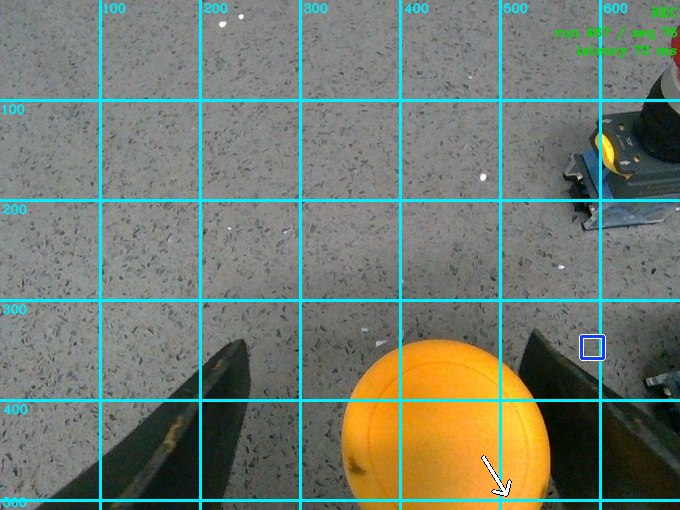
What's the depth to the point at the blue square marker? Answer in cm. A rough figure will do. Close to 15 cm.
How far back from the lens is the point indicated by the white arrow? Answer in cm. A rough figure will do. Looks like 7 cm.
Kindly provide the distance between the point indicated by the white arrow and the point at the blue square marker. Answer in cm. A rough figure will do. Close to 11 cm.
